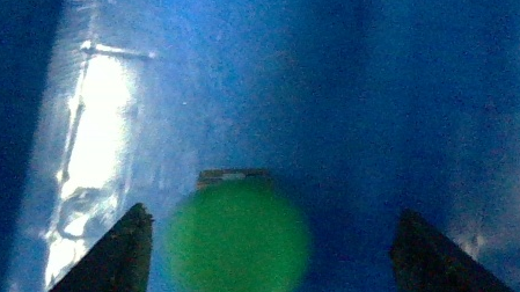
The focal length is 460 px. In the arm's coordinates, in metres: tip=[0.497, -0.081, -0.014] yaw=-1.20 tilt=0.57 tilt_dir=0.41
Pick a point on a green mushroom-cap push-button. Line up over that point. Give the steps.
Green mushroom-cap push-button: at (237, 247)
Spot straight below the gripper: (265, 208)
Error right in the picture ≈ -0.007 m
Error up in the picture ≈ -0.009 m
Picture right, in the arm's axes = (cos(yaw), sin(yaw)) = (cos(-1.20), sin(-1.20)) = (0.362, -0.932)
Picture up, in the arm's axes = (-sin(yaw), cos(yaw)) = (0.932, 0.362)
Move = error right × picture right + error up × picture up = -0.007 × (0.362, -0.932) + (-0.009) × (0.932, 0.362) = (-0.011, 0.003) m
Target = tip + move = (0.497, -0.081) + (-0.011, 0.003) = (0.486, -0.078) m
Length of the move = √((-0.011)² + 0.003²) = 0.011 m
Already lined up (within 0.02 m)? 0.011 < 0.02, so yes
